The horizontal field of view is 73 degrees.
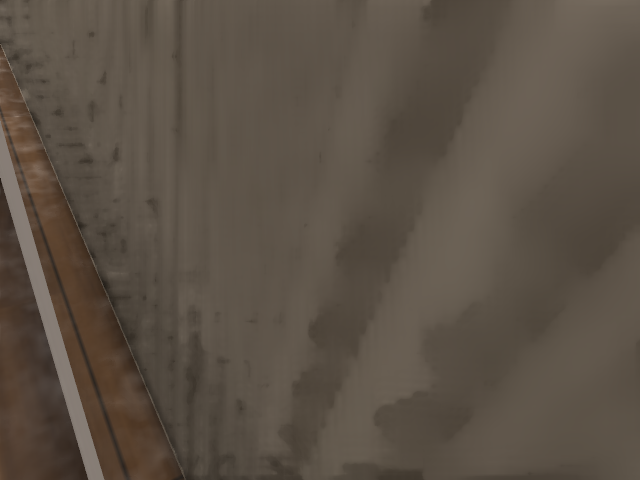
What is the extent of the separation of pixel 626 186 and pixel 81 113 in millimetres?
603

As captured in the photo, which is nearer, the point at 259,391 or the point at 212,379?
the point at 259,391

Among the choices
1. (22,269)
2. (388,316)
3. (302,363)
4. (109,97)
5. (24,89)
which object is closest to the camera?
(388,316)

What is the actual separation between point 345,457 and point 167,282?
0.833 feet

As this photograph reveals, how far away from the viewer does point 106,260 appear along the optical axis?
0.666 metres

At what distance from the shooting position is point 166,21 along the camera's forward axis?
0.849 feet

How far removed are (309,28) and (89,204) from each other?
0.625m

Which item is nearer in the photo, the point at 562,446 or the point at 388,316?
the point at 562,446

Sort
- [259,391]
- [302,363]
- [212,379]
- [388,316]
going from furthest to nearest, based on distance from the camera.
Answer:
[212,379] > [259,391] > [302,363] > [388,316]

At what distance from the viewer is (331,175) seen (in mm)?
165

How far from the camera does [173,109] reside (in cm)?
28.4

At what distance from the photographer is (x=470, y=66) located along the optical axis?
10.9 centimetres

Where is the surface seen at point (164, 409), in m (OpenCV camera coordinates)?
(-0.201, 0.220, 0.565)

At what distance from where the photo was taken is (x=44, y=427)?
0.565 m

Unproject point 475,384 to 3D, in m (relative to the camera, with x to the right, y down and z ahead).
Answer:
(0.047, 0.044, 0.132)

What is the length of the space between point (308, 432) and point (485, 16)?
0.209 meters

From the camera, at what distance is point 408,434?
16.4 cm

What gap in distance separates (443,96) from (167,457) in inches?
23.72

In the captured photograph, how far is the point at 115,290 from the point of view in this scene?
664 millimetres

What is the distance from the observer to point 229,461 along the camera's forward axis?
0.373m

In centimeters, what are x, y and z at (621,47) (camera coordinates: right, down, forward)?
(5.7, -3.7, 8.3)

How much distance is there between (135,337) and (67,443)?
0.149 meters

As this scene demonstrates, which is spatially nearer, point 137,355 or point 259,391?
point 259,391
